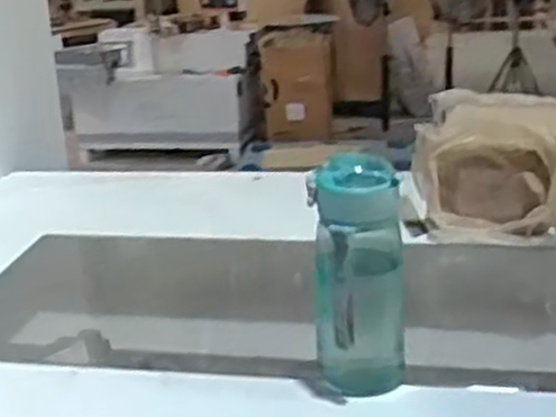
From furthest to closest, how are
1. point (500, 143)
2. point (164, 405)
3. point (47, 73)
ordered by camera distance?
point (47, 73)
point (500, 143)
point (164, 405)

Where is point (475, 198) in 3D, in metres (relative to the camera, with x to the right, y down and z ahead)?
(0.233, -0.012, 1.027)

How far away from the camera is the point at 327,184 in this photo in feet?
2.30

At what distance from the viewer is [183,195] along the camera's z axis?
1259 mm

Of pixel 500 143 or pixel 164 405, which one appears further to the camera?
pixel 500 143

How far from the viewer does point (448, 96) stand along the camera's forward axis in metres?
1.24

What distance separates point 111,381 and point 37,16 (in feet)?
3.06

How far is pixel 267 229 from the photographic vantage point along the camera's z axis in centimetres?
119.9

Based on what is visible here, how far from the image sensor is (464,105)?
1.21 meters

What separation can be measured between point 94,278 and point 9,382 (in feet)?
0.89

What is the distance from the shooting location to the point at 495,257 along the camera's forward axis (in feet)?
3.34

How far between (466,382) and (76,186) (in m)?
0.63

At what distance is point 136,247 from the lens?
1.01m

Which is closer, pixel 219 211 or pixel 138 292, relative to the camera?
pixel 138 292

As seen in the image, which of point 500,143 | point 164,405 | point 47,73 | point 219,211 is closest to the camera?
point 164,405

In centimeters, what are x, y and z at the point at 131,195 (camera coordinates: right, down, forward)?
(-21.6, -2.0, 125.7)

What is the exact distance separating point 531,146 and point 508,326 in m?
0.22

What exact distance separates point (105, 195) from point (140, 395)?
0.55 metres

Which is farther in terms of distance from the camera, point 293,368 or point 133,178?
point 133,178

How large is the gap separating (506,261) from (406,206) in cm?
16.2

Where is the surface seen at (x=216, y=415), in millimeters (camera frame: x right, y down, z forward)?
(-54, 181, 748)

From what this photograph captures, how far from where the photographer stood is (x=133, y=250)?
1009 mm

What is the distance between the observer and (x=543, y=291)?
3.318 feet
